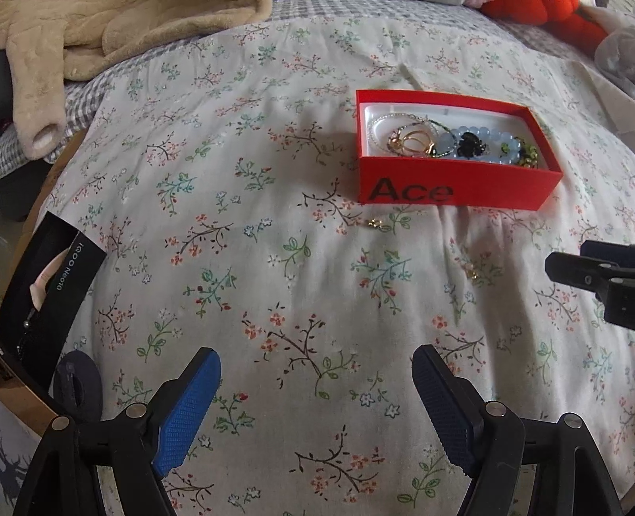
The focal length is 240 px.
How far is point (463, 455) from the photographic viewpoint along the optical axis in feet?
0.20

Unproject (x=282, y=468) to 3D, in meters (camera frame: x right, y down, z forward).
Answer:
(-0.023, 0.128, 0.153)

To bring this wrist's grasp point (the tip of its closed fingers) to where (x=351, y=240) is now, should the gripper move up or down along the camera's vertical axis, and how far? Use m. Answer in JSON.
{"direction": "up", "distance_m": 0.056}

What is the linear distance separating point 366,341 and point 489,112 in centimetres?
24.3

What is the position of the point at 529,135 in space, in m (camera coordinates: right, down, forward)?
(0.204, -0.127, 0.206)

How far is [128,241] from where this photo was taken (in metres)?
0.24

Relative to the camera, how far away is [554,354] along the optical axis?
158 mm

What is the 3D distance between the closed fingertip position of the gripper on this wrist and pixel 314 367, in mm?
62

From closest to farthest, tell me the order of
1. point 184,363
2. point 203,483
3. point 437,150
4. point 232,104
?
point 203,483 < point 184,363 < point 437,150 < point 232,104

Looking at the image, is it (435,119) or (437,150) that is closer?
(437,150)

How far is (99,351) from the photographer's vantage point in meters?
0.20

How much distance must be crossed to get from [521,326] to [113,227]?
0.39 metres

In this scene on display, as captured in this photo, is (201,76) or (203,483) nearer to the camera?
(203,483)

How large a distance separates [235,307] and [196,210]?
10.5cm

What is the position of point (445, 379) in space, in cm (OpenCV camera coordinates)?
(4.1, 3.6, 8.3)

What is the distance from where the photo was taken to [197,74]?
1.271 feet

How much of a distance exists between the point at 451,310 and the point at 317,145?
19.7 centimetres

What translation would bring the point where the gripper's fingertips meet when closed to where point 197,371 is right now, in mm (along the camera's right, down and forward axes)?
(-41, 1, -40)

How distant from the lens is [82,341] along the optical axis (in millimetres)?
215

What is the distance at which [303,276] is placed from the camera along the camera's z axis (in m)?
0.22

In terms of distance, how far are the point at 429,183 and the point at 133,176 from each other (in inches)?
12.28

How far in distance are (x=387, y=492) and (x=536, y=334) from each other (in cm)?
15.2

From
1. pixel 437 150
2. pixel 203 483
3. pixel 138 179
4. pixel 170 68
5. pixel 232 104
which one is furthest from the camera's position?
pixel 170 68

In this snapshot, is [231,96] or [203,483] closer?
[203,483]

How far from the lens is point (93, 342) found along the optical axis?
8.31 inches

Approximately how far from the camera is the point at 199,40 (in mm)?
365

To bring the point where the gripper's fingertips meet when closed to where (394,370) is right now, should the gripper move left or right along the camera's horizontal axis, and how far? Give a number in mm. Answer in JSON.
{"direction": "right", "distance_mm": 50}
